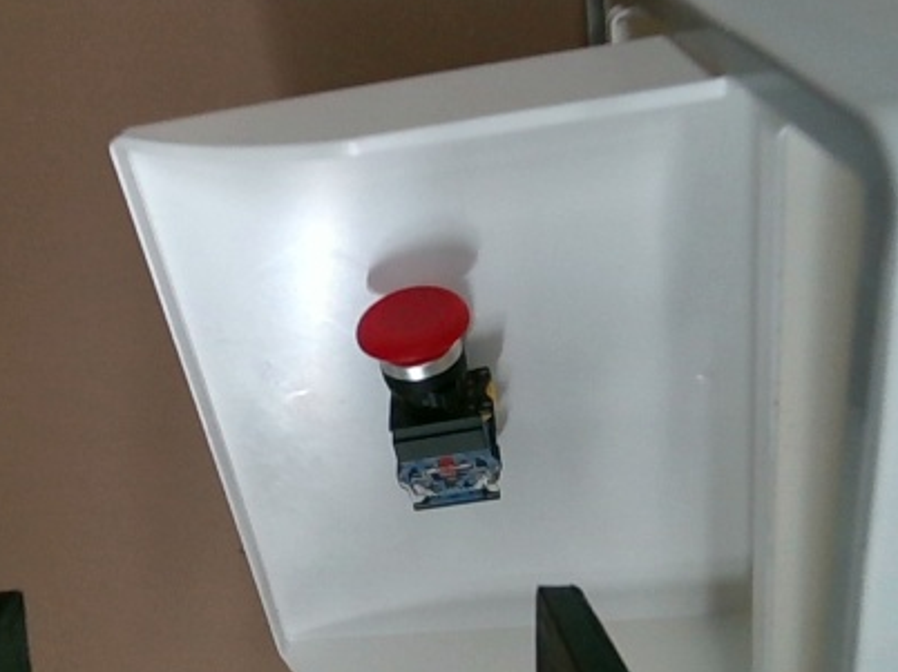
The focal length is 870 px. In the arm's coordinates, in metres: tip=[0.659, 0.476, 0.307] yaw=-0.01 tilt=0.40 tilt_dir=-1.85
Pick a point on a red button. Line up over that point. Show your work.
Red button: at (414, 324)
Where the gripper would land: (351, 244)
Gap right in the image: about 0.023 m
Gap up in the image: about -0.020 m
Image right, in the arm's axes = (cos(yaw), sin(yaw)) = (cos(-0.01), sin(-0.01)) = (1.000, -0.010)
Image up, in the arm's axes = (-sin(yaw), cos(yaw)) = (0.010, 1.000)
Move = gap right * image right + gap up * image up = 0.023 * (1.000, -0.010) + (-0.020) * (0.010, 1.000) = (0.023, -0.020) m
Goal = tip + move = (0.659, 0.476) + (0.023, -0.020) = (0.682, 0.456) m
Length of the move = sqrt(0.023^2 + (-0.020)^2) = 0.030 m
Lined up before the move (within 0.02 m)? 0.030 >= 0.02, so no
